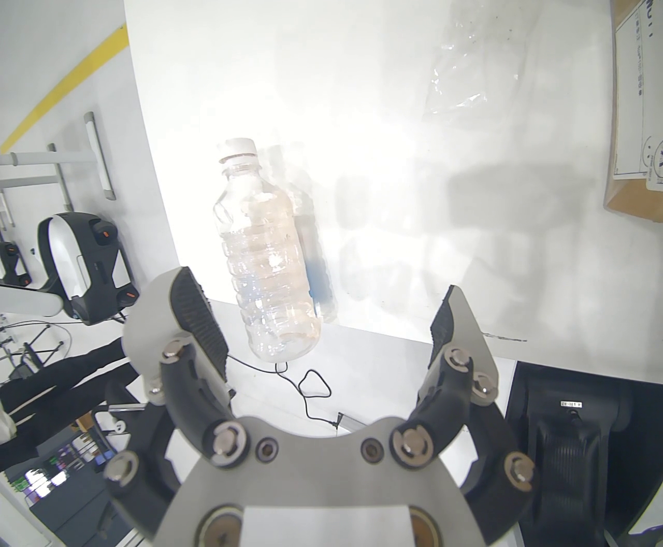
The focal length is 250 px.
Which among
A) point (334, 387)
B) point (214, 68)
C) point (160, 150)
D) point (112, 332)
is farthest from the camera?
point (112, 332)

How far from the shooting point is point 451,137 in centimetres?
15.5

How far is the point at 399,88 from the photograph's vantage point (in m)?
0.159

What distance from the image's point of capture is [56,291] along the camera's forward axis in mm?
1405

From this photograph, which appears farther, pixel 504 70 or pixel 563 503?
pixel 563 503

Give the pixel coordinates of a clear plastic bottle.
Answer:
(264, 258)

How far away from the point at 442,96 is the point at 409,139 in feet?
0.098

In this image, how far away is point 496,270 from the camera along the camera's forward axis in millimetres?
168

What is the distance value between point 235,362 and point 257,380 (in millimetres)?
166

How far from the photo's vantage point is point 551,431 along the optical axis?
504 millimetres

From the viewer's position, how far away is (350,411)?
117.0 cm

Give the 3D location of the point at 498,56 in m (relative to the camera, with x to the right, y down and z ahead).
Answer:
(0.101, -0.127, 0.131)

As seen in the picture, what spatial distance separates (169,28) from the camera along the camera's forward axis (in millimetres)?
220

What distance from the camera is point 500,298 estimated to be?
0.172 m

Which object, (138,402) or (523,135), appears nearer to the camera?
(523,135)

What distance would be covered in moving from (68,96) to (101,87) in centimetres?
43.8

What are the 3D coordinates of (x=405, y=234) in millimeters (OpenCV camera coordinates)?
(63, -32, 189)

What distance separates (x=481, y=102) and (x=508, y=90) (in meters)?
0.015
